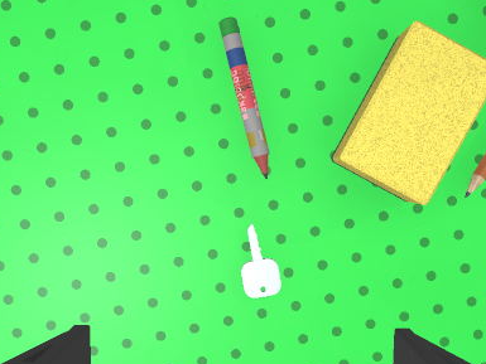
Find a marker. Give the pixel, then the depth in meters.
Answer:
(245,92), 0.292 meters

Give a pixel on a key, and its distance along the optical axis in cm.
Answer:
[259, 271], 30.4 cm

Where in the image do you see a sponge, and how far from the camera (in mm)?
[416,113], 269 mm

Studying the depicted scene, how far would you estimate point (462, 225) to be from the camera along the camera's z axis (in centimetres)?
30.4

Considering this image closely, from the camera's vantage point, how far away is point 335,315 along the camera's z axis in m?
0.307

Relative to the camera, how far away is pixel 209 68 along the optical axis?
30.5cm

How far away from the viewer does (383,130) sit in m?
0.270

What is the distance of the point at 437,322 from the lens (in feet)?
1.003

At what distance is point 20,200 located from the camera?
0.308 meters
